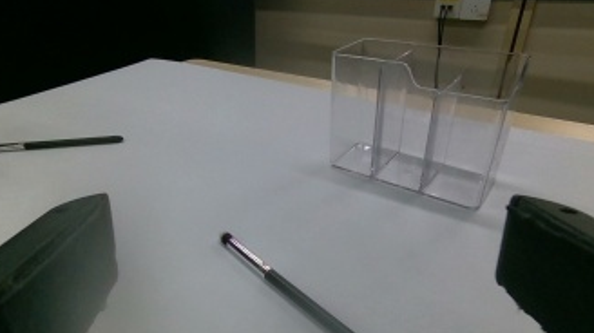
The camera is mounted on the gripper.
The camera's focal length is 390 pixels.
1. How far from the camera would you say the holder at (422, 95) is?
27.2 centimeters.
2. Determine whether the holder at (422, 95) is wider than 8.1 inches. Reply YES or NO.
NO.
